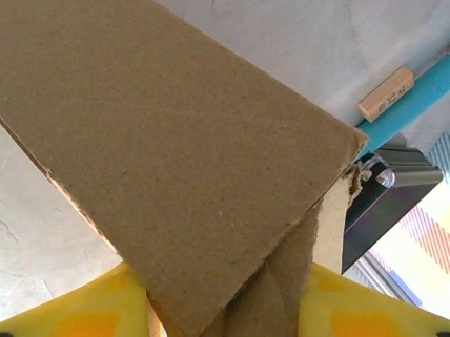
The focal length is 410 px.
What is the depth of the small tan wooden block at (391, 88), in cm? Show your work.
Real size: about 6.4 cm
Endpoints: (363, 114), (411, 72)
Size in the image = sqrt((411 - 363)^2 + (114 - 72)^2) = 64 px
Distance from the camera = focal length * real size / size in the image = 410 * 6.4 / 64 = 41.0 cm
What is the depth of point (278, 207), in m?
0.08
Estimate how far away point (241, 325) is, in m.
0.07
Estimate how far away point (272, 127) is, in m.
0.09
